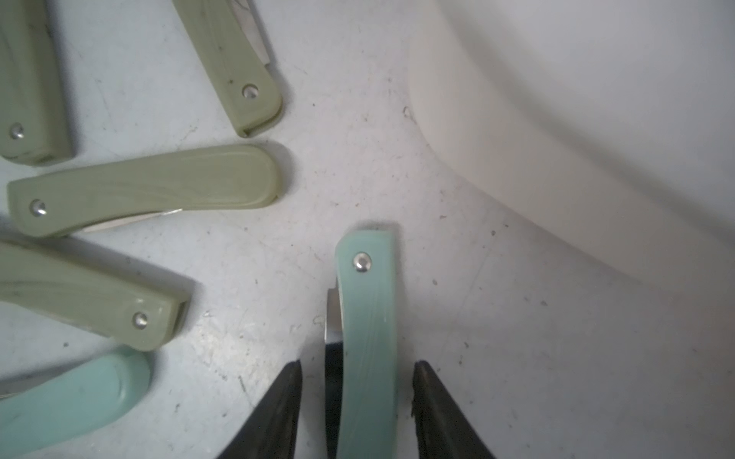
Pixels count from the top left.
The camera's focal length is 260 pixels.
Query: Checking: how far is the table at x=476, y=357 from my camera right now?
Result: 9.6 cm
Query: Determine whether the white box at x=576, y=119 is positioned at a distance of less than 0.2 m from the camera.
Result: yes
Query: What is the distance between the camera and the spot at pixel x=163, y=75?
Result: 10.2 cm
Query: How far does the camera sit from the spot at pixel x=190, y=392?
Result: 9.4 cm
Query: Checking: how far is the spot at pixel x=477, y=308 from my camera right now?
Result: 9.7 cm
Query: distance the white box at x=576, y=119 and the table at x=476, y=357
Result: 9.5 cm
